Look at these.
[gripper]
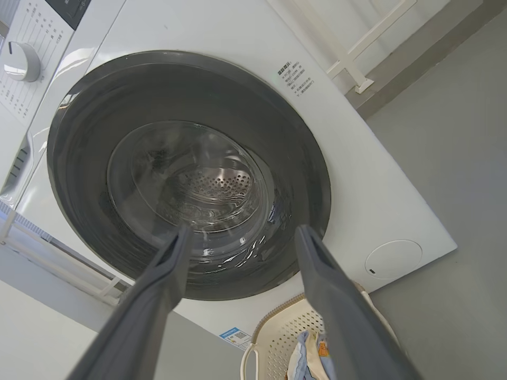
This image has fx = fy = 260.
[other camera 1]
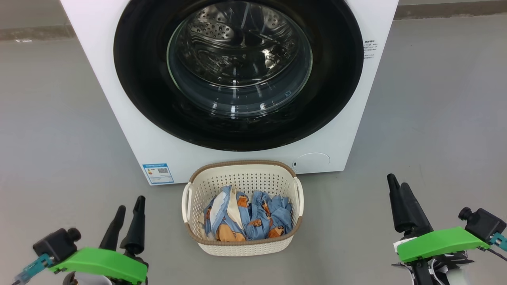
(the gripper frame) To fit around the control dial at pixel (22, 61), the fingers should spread 5 centimeters.
